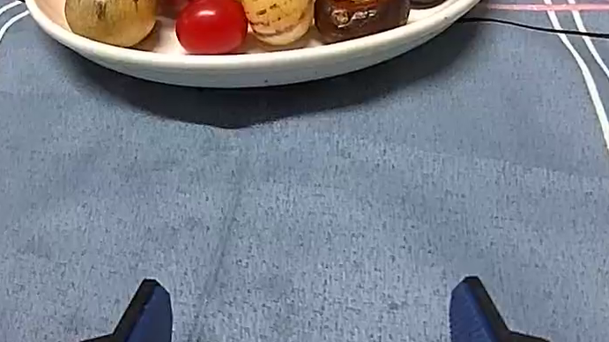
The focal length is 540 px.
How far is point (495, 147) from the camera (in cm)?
19.8
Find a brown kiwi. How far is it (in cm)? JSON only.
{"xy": [111, 10], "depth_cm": 20.9}
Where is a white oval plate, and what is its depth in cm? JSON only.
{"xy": [455, 8], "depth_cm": 20.9}
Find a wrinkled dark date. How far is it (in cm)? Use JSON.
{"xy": [360, 5], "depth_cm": 22.2}
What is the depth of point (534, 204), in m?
0.179
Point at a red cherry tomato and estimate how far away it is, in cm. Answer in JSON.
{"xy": [212, 23], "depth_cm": 21.8}
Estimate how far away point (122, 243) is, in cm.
17.4
